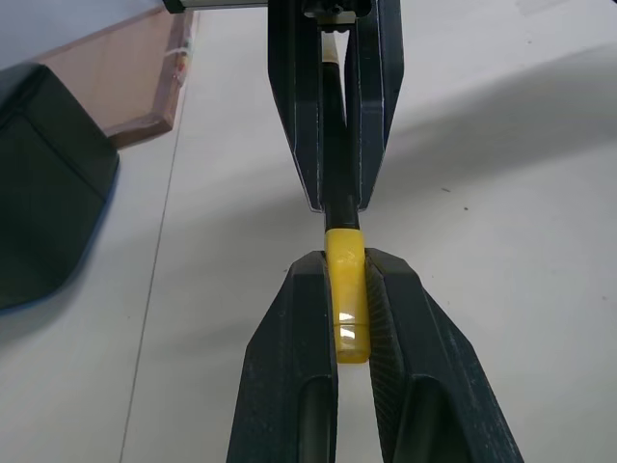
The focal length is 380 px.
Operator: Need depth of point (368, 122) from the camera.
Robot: About 10.3cm
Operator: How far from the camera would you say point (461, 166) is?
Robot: About 25.2cm
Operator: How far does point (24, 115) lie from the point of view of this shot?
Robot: About 26.6cm
